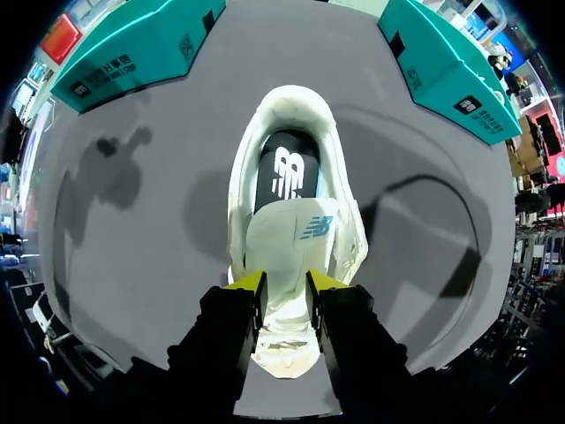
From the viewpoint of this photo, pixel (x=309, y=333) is 12 centimeters away.
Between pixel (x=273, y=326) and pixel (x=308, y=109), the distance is 16 centimeters.
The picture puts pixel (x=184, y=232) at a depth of 20 centimeters.
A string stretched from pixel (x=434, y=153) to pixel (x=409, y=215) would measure 13 centimeters.
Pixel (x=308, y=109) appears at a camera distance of 11 centimeters.
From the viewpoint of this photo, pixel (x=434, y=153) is 24 centimeters away.
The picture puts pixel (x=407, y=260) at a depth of 22 centimeters.
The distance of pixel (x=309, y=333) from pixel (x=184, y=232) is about 18 centimeters.
